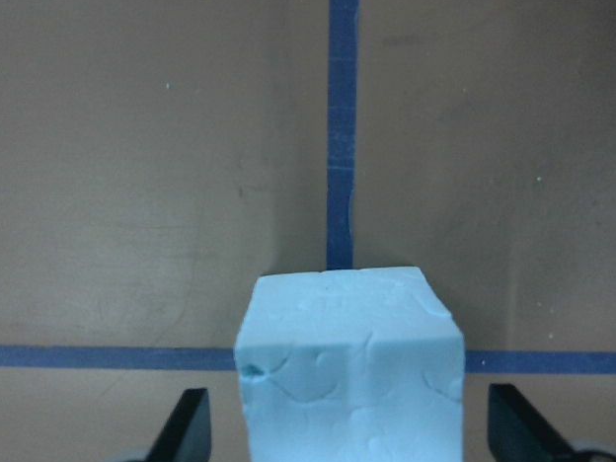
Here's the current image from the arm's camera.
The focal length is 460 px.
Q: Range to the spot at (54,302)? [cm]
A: about 18.1 cm
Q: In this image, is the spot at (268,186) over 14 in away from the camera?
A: no
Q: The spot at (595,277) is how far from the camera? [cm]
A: about 17.3 cm
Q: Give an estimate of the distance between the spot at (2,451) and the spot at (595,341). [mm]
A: about 252 mm
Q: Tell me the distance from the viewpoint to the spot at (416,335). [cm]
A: about 11.9 cm
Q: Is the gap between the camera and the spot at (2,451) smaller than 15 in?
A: yes
